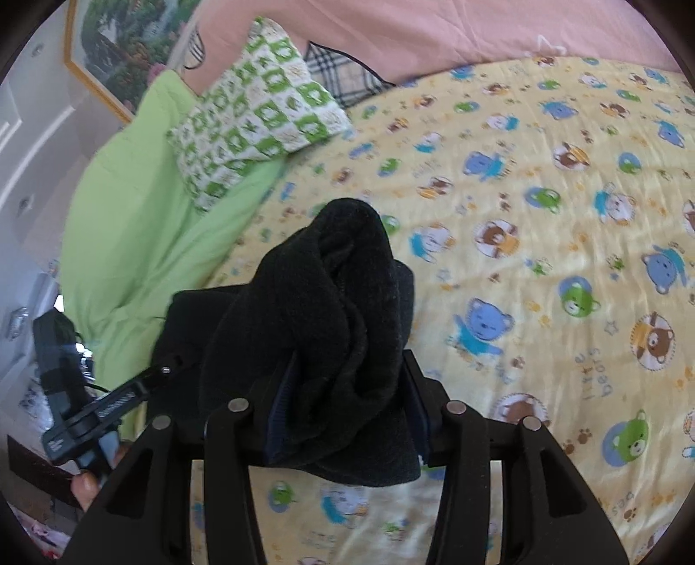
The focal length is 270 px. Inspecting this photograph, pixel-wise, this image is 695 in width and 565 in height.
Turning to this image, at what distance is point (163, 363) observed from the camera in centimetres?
17.7

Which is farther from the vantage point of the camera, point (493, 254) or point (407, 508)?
point (493, 254)

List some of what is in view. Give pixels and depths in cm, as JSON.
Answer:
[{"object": "pants", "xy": [330, 283], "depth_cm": 10.3}]

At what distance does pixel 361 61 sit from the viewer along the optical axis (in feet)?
0.921

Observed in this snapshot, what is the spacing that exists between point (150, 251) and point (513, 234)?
66.9 cm

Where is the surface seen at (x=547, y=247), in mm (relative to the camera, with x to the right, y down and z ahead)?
(126, -24, 129)

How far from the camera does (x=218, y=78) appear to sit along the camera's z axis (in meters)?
0.330

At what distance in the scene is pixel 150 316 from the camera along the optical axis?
39.8 cm

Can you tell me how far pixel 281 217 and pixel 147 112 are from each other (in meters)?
0.497

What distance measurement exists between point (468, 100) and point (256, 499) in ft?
1.406

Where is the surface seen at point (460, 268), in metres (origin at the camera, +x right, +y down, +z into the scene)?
(0.076, -0.011, 0.163)

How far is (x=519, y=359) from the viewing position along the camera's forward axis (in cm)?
11.8

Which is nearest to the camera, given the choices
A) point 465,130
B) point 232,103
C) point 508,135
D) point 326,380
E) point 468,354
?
point 326,380

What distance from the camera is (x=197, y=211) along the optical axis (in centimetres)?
49.9

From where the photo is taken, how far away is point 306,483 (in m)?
0.144

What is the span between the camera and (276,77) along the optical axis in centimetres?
30.1

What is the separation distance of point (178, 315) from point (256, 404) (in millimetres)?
196

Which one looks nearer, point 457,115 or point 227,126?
point 457,115
